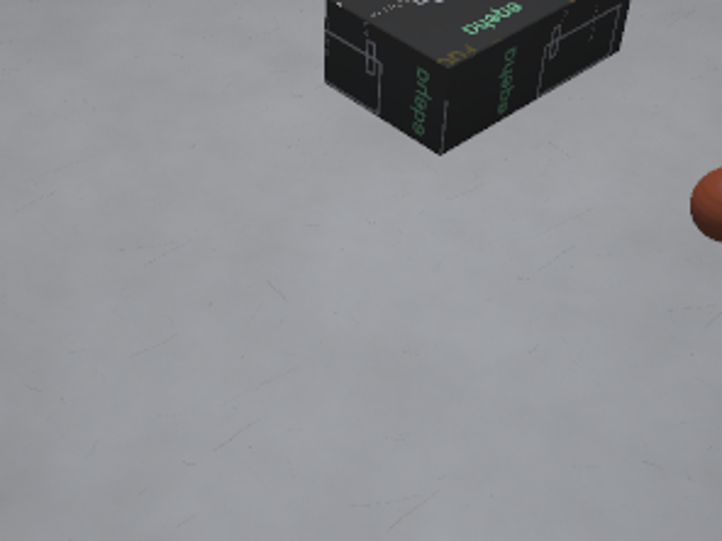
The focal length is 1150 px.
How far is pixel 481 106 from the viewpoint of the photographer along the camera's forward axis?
2.150ft

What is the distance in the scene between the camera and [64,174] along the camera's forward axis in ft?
2.072

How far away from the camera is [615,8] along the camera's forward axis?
70.6 cm

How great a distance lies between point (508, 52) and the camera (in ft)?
2.118

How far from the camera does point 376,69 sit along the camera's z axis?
0.658 meters
